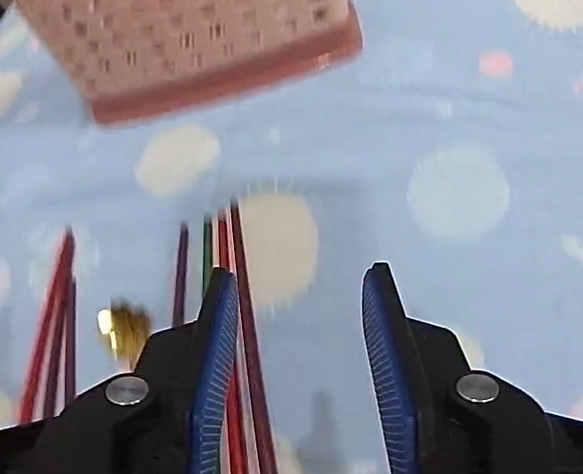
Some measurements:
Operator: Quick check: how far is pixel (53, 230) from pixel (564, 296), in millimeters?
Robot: 279 mm
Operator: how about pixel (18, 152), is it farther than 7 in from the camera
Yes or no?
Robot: yes
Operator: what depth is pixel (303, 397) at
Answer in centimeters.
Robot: 22.3 cm
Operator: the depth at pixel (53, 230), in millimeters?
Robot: 316 mm
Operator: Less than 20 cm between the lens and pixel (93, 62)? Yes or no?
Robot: no
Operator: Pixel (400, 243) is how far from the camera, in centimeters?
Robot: 24.3 cm
